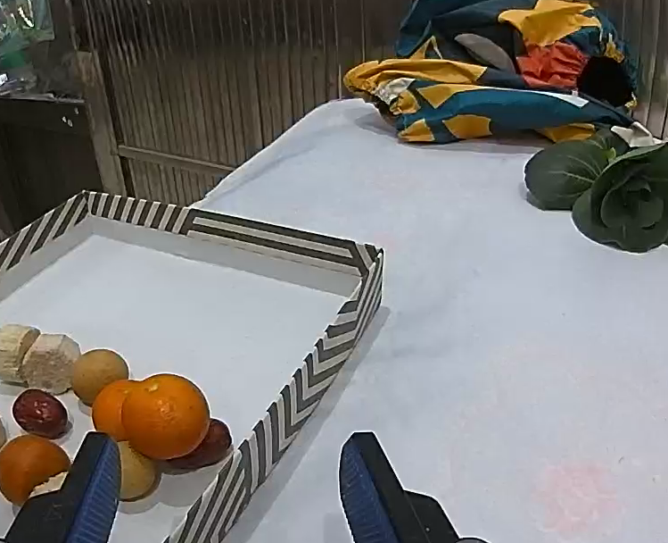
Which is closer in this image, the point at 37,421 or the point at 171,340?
the point at 37,421

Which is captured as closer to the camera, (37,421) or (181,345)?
(37,421)

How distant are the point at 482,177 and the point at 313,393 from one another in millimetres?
294

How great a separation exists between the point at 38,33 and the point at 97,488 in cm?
172.8

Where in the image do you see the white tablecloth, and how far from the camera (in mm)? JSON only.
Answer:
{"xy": [619, 389], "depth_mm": 254}

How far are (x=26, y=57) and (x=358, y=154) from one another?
1.464 m

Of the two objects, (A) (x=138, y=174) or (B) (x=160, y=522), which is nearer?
(B) (x=160, y=522)

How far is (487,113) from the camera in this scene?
1.639ft

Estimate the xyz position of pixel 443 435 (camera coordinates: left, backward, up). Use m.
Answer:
(-0.051, -0.234, -0.071)

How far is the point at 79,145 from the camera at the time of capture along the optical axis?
4.634 ft

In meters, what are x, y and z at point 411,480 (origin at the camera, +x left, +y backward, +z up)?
(-0.034, -0.214, -0.084)

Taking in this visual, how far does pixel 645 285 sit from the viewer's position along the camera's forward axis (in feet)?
1.078

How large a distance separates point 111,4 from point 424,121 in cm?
78.1

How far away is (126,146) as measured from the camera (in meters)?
1.149

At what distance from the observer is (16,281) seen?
32.0 centimetres

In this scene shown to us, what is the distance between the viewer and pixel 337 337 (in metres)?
0.248

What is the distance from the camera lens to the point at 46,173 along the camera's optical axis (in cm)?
160.3

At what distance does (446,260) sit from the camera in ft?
1.151
